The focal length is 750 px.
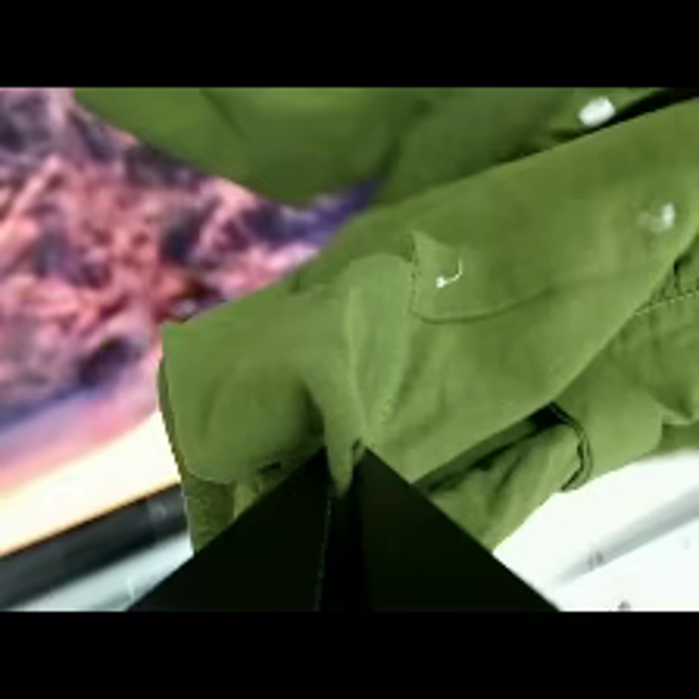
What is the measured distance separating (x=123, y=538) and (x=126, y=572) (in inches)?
0.75

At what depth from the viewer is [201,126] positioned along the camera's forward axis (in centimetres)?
33.7

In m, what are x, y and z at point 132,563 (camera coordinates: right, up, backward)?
(-0.099, -0.103, -0.384)

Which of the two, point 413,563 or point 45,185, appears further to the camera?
point 45,185

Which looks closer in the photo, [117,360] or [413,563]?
[413,563]

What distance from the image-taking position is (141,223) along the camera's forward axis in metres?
0.344

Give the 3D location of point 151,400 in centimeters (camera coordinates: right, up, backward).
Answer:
(-8.5, -1.9, -36.6)

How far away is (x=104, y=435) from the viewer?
0.365 m

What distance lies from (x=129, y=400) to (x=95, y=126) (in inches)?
5.05

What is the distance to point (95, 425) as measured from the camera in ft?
1.191

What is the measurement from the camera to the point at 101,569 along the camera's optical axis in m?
0.381

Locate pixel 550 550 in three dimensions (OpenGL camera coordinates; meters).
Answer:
(0.135, -0.113, -0.449)

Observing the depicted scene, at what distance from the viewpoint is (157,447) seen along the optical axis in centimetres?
37.3

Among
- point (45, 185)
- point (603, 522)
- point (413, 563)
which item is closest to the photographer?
point (413, 563)

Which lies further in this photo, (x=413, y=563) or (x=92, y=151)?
(x=92, y=151)

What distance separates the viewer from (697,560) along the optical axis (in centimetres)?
48.1

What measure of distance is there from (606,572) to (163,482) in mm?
276

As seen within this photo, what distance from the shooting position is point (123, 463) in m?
0.371

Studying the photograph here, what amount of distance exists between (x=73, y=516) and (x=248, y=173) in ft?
0.788

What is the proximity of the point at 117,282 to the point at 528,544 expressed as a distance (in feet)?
0.911

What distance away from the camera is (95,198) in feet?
1.106

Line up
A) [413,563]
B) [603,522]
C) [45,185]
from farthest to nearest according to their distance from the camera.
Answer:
[603,522], [45,185], [413,563]

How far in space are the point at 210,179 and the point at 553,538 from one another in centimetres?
28.6
